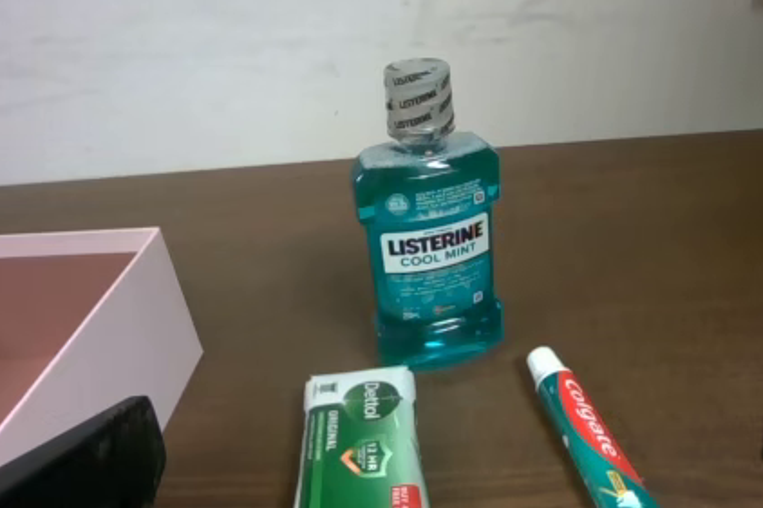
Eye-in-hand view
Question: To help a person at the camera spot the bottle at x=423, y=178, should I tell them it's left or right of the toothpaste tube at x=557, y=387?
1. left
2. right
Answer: 1

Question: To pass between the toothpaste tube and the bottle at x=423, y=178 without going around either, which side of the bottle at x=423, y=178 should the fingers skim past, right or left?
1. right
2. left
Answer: 1

